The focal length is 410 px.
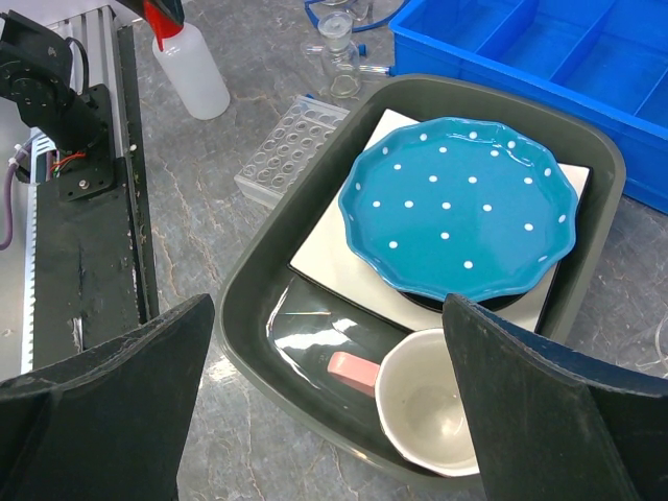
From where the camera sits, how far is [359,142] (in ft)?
1.408

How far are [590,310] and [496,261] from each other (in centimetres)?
10.8

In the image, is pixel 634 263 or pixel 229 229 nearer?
pixel 634 263

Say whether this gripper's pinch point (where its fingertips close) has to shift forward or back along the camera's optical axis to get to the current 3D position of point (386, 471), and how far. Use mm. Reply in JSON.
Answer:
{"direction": "forward", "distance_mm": 122}

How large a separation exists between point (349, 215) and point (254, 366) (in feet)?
0.492

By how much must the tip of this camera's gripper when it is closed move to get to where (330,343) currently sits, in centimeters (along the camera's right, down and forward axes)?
(0.0, 6.4, 22.4)

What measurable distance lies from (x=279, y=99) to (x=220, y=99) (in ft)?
0.245

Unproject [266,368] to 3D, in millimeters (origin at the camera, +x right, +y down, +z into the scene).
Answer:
(-55, 99, 344)

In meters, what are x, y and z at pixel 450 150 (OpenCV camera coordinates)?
(0.115, -0.098, 0.397)

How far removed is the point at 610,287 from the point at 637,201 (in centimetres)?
10.0

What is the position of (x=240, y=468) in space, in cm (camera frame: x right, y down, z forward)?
(-7.7, 18.3, 34.1)

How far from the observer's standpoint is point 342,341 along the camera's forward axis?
37.3cm

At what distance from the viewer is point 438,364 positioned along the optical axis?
0.971 ft

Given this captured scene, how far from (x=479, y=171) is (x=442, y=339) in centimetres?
18.8

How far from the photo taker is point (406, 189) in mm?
381

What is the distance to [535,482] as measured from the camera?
0.277 feet

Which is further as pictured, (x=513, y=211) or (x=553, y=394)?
(x=513, y=211)

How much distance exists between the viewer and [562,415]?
0.245 ft

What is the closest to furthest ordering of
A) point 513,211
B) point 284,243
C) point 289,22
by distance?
point 513,211
point 284,243
point 289,22

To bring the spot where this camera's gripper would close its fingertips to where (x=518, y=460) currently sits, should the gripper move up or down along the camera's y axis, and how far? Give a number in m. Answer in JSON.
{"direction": "down", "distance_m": 0.027}

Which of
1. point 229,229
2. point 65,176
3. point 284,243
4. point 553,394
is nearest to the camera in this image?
point 553,394

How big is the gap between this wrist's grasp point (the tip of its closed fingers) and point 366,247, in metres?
0.205

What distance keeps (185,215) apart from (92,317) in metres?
0.145

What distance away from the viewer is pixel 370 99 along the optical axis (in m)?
0.424

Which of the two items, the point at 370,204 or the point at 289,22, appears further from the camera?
the point at 289,22

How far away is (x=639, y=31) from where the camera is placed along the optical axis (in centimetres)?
45.1

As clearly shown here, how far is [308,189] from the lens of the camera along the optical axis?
1.291 feet
